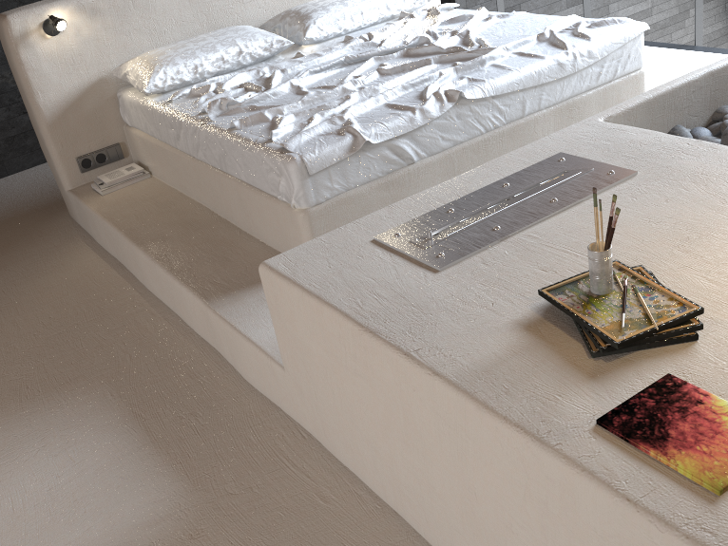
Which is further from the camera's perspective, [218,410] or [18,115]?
[18,115]

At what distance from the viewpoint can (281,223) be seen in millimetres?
3156

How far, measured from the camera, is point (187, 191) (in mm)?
4016

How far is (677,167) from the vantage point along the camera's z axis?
2.37 metres

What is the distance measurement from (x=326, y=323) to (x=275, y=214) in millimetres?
1172

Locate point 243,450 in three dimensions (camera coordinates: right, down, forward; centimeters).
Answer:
(-37, 54, 254)

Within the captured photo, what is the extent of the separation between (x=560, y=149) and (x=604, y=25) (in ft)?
4.35

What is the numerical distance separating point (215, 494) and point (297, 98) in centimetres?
183

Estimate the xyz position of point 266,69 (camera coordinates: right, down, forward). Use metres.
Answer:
(-0.47, -0.98, 4.08)

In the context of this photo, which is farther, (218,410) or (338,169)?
(338,169)

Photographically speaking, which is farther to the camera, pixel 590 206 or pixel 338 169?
pixel 338 169

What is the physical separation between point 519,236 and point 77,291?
7.70 feet

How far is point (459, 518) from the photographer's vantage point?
1.85m

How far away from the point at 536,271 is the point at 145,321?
1.92 meters

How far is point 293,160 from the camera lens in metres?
2.92

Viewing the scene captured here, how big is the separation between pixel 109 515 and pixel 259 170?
1.37 meters

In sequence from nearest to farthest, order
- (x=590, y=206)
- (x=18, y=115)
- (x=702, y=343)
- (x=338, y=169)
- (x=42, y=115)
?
(x=702, y=343) < (x=590, y=206) < (x=338, y=169) < (x=42, y=115) < (x=18, y=115)

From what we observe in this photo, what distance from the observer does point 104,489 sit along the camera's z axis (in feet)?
8.20

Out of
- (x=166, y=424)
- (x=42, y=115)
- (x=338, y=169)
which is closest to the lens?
(x=166, y=424)

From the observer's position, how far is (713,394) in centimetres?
147

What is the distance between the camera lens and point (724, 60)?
3135 mm

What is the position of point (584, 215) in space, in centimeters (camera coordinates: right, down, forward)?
(58, -15, 222)

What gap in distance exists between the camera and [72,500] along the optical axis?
248 cm
